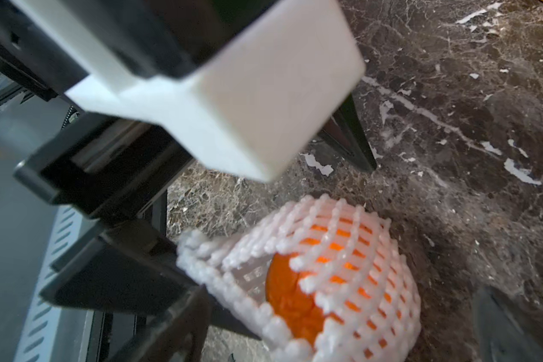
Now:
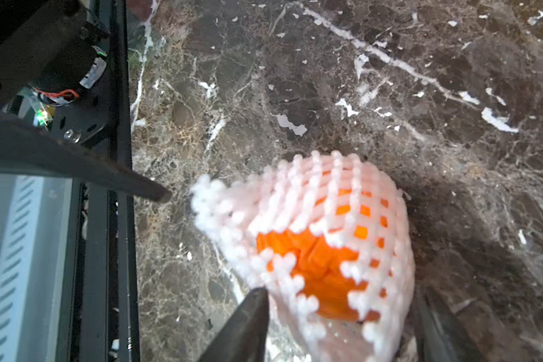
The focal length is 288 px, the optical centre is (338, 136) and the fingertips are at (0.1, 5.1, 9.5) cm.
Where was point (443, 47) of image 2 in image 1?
[465, 98]
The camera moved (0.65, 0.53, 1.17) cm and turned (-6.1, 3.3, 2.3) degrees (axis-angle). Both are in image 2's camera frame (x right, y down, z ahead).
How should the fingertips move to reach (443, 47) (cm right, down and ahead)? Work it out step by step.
Same point in image 1: (465, 98)
Lens distortion: small, but non-square pixels can throw off triangulation
Depth ≈ 20.0 cm
Right of the camera ≈ 7.3 cm
Down from the camera ≈ -5.7 cm
Offset = (right, down, depth) − fingertips = (7.3, -5.7, 20.0) − (0.1, 5.1, 9.5) = (7.2, -10.8, 10.5) cm
Would the fingertips close on that exact spot? no
